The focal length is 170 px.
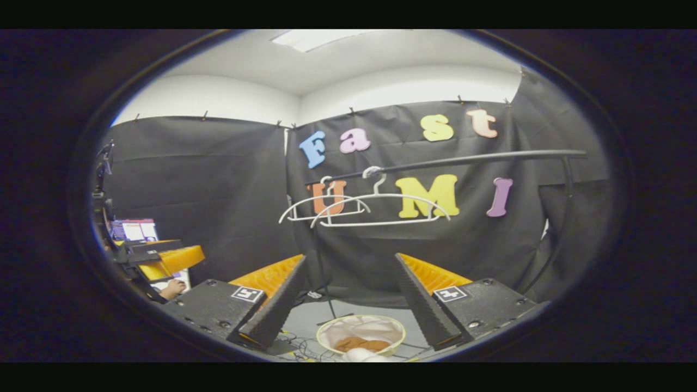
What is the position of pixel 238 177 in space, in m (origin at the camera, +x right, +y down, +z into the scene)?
(-0.787, -0.255, 0.954)

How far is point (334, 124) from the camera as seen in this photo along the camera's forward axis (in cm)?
98.7

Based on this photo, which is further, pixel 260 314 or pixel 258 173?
pixel 258 173

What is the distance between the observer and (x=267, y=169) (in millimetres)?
1037

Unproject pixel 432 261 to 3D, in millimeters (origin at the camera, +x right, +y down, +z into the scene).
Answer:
(490, 347, 833)

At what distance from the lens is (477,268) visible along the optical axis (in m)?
0.666

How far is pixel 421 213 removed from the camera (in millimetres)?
860

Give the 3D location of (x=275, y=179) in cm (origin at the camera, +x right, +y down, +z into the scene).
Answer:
(-53.3, -24.5, 109.3)

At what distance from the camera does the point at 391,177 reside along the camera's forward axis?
896mm

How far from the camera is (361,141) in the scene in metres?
0.924

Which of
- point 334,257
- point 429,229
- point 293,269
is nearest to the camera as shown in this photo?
point 293,269

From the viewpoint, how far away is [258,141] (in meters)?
0.971

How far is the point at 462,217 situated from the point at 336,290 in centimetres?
113.7

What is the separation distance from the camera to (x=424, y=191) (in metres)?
0.807

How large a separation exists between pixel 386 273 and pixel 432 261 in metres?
0.400

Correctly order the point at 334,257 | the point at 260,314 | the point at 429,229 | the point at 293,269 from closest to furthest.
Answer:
the point at 260,314, the point at 293,269, the point at 429,229, the point at 334,257

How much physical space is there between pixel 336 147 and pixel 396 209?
0.591 meters

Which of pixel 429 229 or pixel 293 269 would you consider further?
pixel 429 229

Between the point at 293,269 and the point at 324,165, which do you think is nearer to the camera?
the point at 293,269

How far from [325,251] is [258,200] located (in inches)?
25.27

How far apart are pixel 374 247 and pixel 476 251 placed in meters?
0.685

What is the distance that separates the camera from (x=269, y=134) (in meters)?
0.998

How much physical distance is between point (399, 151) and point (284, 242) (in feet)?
3.382
